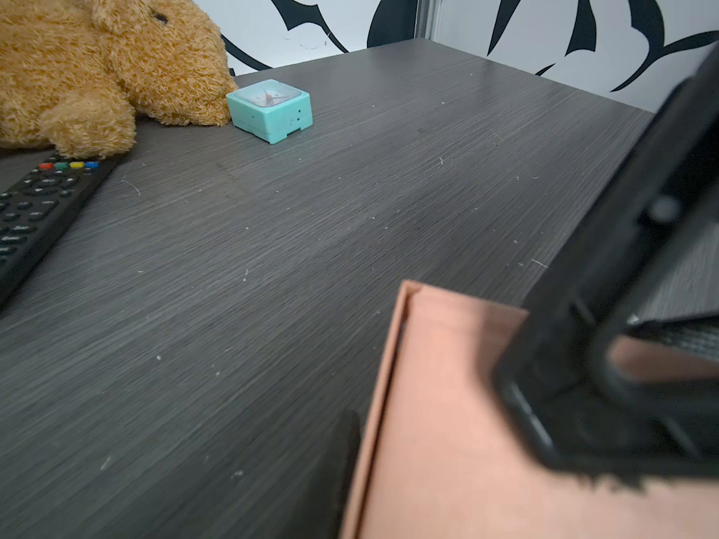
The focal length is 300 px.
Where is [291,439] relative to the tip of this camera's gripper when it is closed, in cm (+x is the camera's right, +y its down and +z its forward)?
(-3.6, 2.2, 4.2)

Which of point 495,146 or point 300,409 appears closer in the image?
point 300,409

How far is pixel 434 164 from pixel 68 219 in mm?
280

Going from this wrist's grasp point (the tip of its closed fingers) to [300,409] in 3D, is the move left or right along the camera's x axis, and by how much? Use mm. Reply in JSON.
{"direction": "left", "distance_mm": 33}

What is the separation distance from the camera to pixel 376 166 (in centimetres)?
27.7

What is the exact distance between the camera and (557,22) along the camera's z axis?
0.45 meters

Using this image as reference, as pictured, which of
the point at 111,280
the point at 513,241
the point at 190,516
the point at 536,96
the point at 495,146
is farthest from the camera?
the point at 536,96

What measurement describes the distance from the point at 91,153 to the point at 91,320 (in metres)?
0.14

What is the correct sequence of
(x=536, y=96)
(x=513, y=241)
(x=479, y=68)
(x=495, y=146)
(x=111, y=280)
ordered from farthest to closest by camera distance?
(x=479, y=68) → (x=536, y=96) → (x=495, y=146) → (x=513, y=241) → (x=111, y=280)

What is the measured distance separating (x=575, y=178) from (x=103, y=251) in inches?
14.98

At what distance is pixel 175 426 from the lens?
0.14 metres

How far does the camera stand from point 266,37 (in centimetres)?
45.2

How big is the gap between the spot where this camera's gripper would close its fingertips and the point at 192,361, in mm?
111

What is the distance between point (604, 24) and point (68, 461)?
69.9 centimetres

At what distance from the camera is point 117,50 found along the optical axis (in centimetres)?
26.3

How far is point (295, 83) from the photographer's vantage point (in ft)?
1.33

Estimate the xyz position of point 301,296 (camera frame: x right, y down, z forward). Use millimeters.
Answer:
(-33, 14, 185)

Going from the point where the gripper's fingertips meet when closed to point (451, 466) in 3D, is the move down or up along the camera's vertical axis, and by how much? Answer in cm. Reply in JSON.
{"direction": "up", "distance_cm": 2.1}

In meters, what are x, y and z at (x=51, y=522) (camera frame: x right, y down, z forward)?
(-0.111, 0.086, 0.124)

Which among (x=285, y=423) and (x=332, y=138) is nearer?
(x=285, y=423)

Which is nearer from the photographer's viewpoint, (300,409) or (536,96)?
(300,409)

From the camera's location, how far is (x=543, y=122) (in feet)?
1.13

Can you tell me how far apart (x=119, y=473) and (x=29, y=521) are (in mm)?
27

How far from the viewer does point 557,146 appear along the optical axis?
0.30 metres

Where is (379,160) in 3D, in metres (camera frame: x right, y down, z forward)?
(0.021, -0.098, 0.284)

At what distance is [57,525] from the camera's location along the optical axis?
12.3 centimetres

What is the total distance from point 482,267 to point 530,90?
0.36 metres
